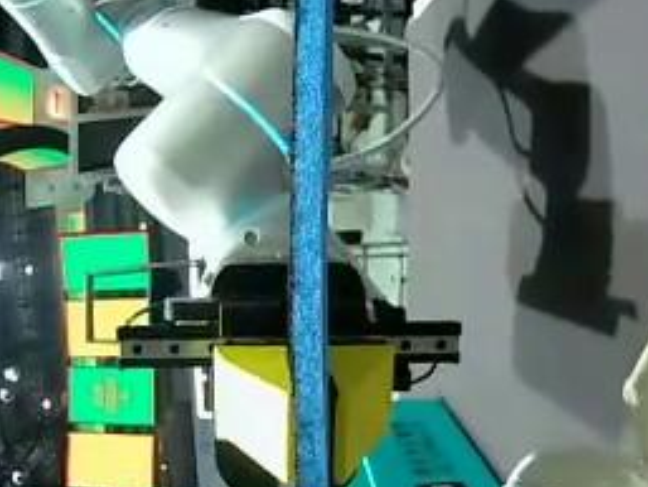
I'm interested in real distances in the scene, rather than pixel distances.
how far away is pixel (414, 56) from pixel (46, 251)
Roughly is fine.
Somewhere around 273 in.

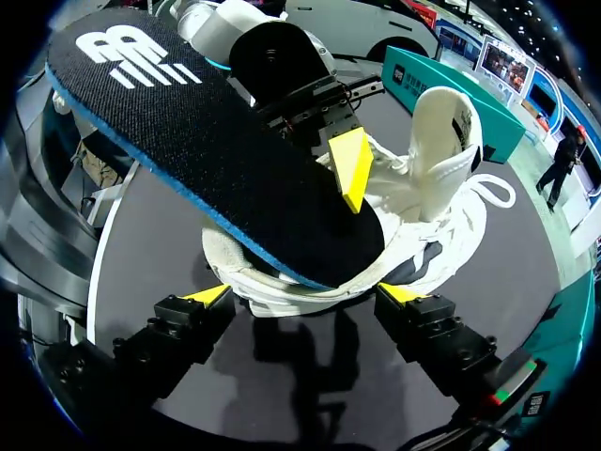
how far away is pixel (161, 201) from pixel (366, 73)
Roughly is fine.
Somewhere around 29 in.

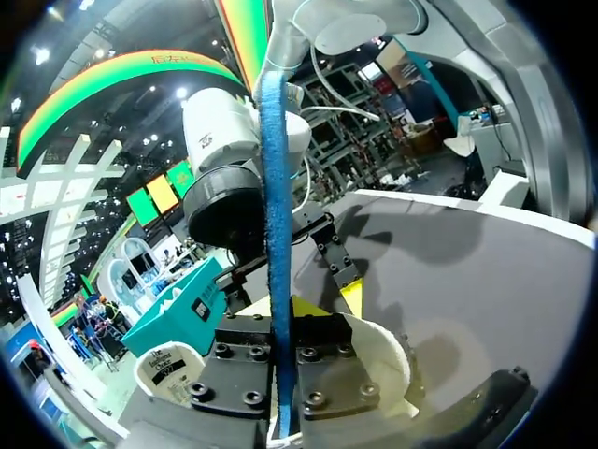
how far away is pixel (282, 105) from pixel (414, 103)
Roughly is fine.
Somewhere around 205 in.

